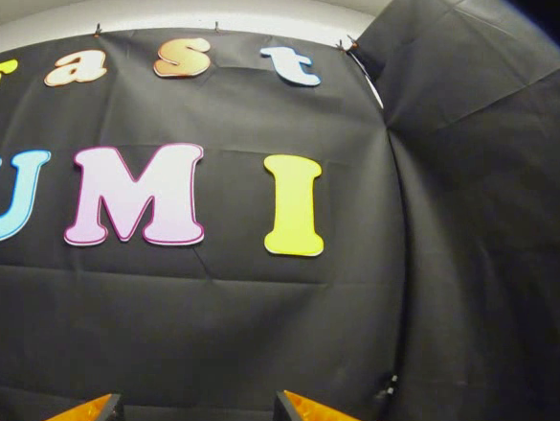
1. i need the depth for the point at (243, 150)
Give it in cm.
about 97.7 centimetres
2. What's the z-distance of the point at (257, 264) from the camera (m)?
about 0.848 metres
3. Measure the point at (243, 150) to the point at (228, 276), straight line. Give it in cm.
about 45.6 centimetres
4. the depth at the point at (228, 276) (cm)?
about 79.6 centimetres
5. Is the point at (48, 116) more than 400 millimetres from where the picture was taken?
yep
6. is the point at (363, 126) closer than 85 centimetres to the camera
nope
